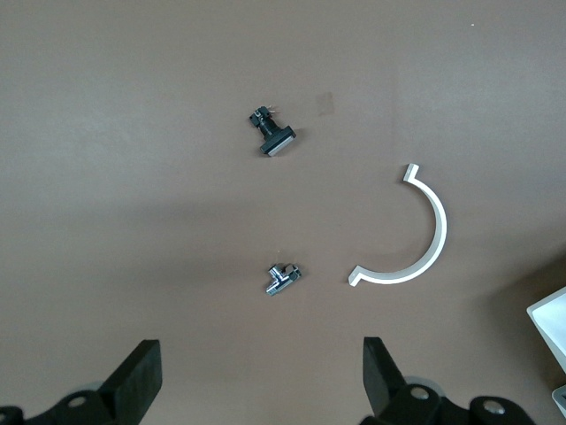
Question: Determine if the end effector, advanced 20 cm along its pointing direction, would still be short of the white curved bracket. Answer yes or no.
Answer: yes

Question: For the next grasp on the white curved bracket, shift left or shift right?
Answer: right

